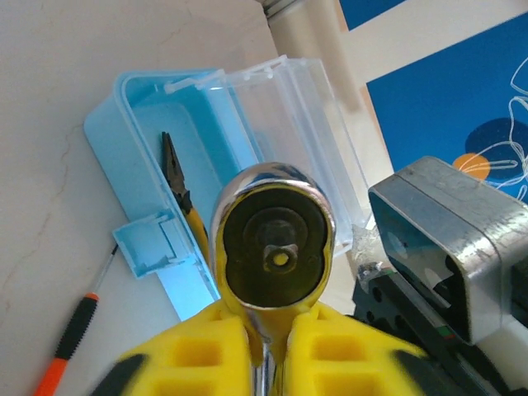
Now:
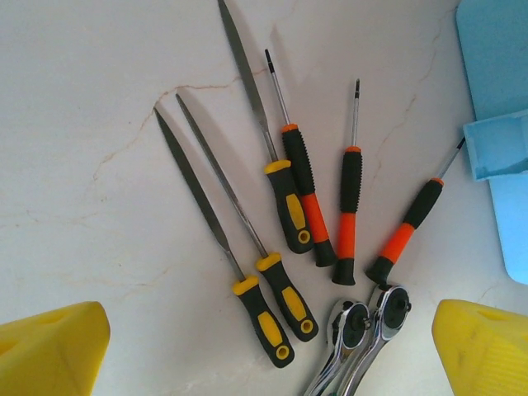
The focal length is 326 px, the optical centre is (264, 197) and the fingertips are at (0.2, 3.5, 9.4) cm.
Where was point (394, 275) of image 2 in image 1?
out of view
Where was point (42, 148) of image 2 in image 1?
out of view
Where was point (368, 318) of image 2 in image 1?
out of view
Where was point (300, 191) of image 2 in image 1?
out of view
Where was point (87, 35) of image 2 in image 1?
out of view
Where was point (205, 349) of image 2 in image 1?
out of view
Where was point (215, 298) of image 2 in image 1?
out of view
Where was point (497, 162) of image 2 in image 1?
[150, 259]
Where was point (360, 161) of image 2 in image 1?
out of view
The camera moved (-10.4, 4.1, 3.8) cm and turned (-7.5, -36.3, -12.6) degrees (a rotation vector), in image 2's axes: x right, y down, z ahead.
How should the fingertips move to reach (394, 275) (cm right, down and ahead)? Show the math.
Match in image 1: out of view, so can't triangulate
Depth by eye ≈ 24.5 cm
Right of the camera = (x − centre x) × depth / focal length = (394 − 264) × 24.5 / 326 = 9.8 cm
Down from the camera = (y − centre y) × depth / focal length = (275 − 197) × 24.5 / 326 = 5.9 cm
From the fingertips = (right, down, depth) − fingertips = (9.8, 5.9, 24.5) − (0.2, 3.5, 9.4) = (9.6, 2.4, 15.1) cm
Is that point where the fingertips would close? no
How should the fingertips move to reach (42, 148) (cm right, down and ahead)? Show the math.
Match in image 1: out of view, so can't triangulate
Depth by eye ≈ 16.8 cm
Right of the camera ≈ -11.6 cm
Down from the camera ≈ -2.6 cm
From the fingertips = (right, down, depth) − fingertips = (-11.6, -2.6, 16.8) − (0.2, 3.5, 9.4) = (-11.8, -6.1, 7.4) cm
Is that point where the fingertips would close? no
